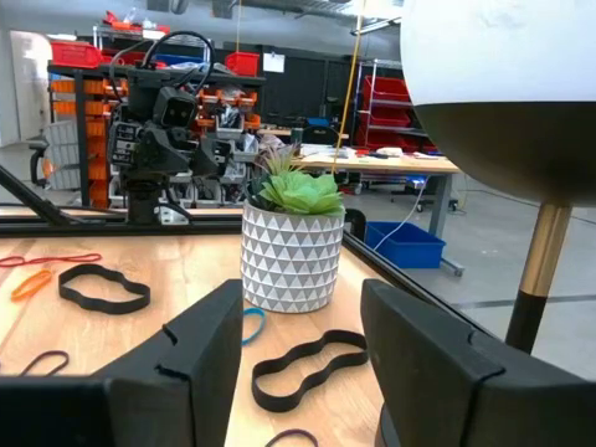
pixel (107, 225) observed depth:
68.9 centimetres.
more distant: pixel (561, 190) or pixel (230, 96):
Pixel (230, 96).
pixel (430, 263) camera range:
284.6 centimetres.
